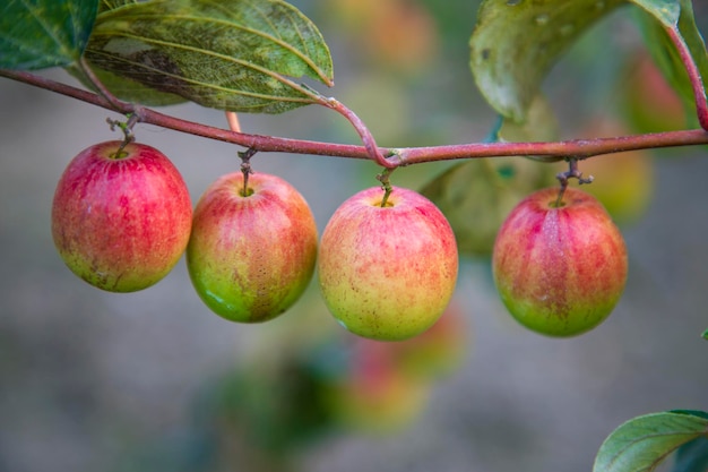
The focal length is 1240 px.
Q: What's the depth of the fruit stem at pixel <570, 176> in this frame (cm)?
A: 29.5 centimetres.
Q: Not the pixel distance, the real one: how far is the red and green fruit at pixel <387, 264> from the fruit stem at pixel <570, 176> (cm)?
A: I'd say 5.2 centimetres.
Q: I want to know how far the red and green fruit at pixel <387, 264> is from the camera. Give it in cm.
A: It's 27.7 centimetres away.
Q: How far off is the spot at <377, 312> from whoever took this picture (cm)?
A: It's about 28.1 centimetres away.
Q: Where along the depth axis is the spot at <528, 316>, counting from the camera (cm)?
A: 30.5 centimetres.
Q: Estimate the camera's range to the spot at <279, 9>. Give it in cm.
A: It's roughly 27.6 centimetres from the lens.
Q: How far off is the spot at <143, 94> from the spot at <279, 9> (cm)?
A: The distance is about 4.9 centimetres.
